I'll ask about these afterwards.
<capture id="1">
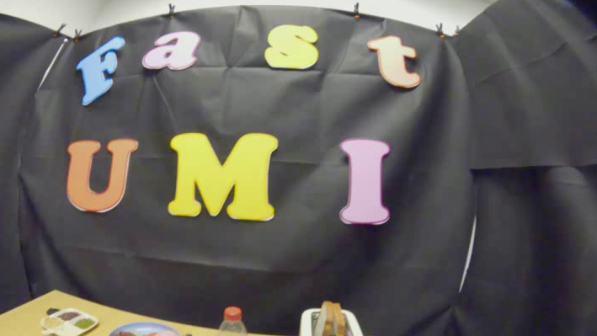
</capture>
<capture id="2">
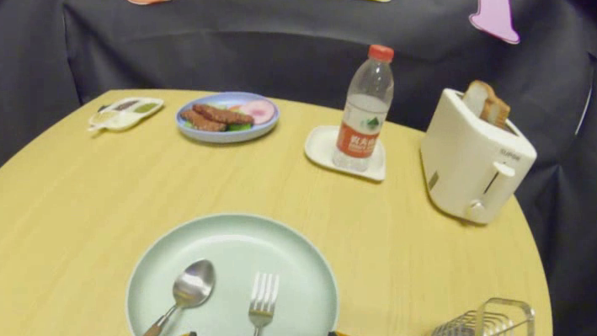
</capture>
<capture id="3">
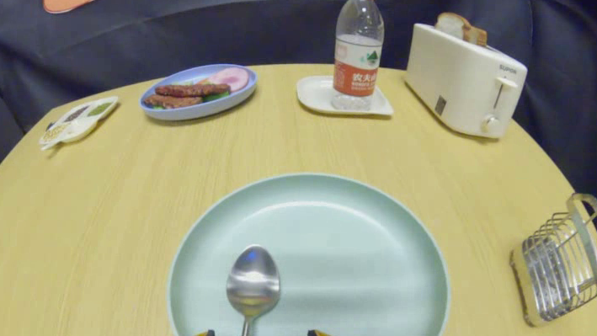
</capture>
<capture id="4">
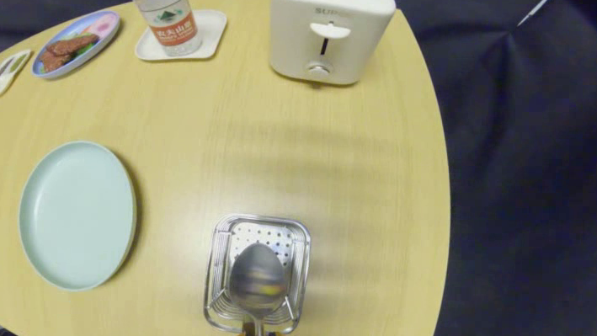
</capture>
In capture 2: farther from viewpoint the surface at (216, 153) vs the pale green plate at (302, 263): The surface at (216, 153).
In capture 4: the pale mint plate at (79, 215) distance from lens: 25.7 cm.
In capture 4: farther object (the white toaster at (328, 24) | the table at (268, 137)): The table.
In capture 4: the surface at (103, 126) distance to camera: 30.4 cm.
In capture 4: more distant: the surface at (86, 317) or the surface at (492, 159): The surface at (492, 159).
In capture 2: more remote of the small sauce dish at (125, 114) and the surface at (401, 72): The surface at (401, 72).
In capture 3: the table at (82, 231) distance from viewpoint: 21.7 cm.
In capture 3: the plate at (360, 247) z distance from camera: 20.8 cm.
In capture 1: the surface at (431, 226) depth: 76.4 cm.
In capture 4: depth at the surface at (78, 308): 21.9 cm.
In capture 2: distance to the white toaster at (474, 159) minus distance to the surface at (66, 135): -18.5 cm.
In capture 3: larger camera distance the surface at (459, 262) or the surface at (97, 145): The surface at (97, 145).
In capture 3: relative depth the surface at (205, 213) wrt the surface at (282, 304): 2.8 cm.
